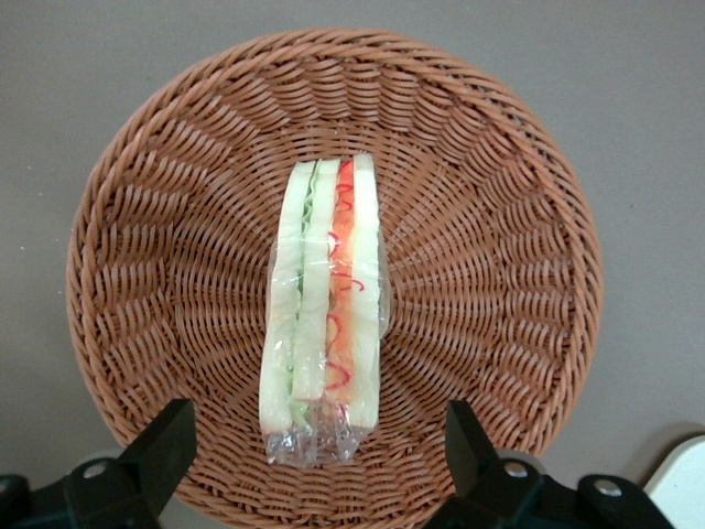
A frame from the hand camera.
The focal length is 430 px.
From where this photo was taken, how far away is the reddish-brown wicker basket at pixel (154, 220) in centimeters? 25 centimetres
How much further from the lens than point (366, 227) is point (128, 49) in centimeters? 6 centimetres
Point (338, 36) and point (251, 284): which is further from the camera? point (251, 284)
How far is point (332, 425) from where the picture was taken in centimeters? 17 centimetres
what is distance of point (523, 44) to the camera
Report lengths in centimeters. 26 centimetres
how far apart the reddish-brown wicker basket at pixel (154, 220) and point (332, 425)
Report lengths in centimeters. 17 centimetres
